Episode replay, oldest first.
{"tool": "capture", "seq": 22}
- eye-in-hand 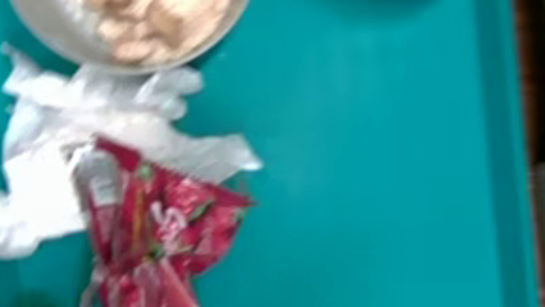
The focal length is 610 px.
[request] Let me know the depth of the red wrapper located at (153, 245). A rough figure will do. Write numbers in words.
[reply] Eleven inches
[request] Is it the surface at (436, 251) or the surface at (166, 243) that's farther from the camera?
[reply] The surface at (436, 251)
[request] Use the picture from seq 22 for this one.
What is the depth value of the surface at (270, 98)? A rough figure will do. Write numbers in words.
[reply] Fourteen inches
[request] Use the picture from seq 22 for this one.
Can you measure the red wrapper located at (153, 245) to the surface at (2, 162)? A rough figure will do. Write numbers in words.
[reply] Four inches
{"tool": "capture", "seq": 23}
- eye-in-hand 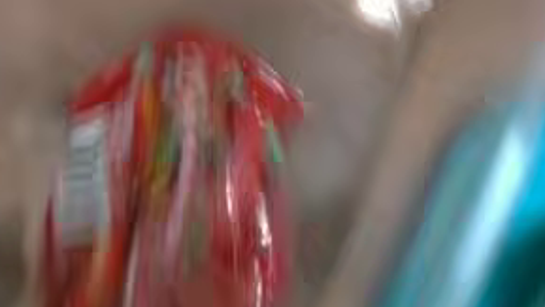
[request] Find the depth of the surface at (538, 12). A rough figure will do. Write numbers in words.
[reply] Nine inches
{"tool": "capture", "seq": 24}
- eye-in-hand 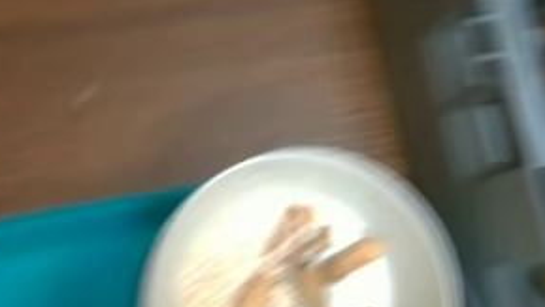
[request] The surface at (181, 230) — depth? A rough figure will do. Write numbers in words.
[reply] Nine inches
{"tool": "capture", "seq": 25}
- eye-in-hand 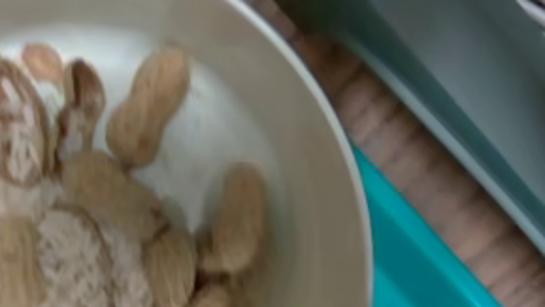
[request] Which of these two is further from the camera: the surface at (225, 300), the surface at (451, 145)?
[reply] The surface at (225, 300)
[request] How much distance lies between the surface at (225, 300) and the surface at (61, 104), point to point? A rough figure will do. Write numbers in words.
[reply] Two inches
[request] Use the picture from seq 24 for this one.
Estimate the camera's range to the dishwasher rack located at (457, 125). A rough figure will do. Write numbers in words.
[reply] Nine inches
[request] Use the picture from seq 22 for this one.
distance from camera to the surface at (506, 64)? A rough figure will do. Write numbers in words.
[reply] Fourteen inches
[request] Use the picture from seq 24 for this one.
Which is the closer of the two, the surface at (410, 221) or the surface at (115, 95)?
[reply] The surface at (410, 221)
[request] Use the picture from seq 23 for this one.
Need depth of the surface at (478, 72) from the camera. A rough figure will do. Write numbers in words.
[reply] Nine inches
